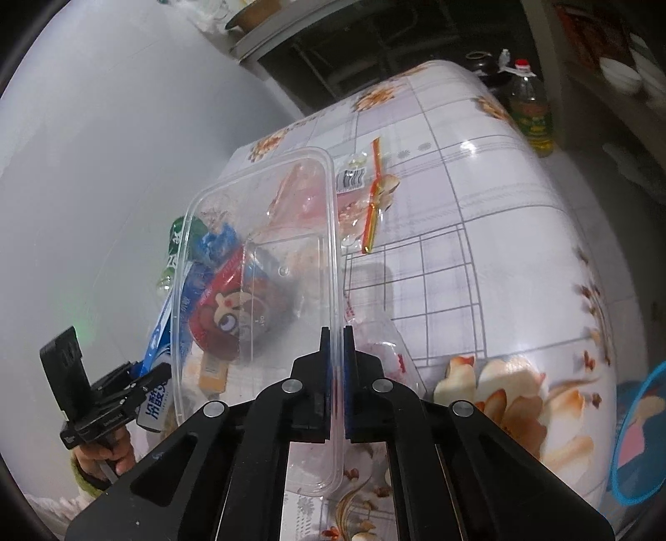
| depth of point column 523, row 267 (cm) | 12 |
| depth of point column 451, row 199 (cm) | 18 |
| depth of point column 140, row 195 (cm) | 39 |
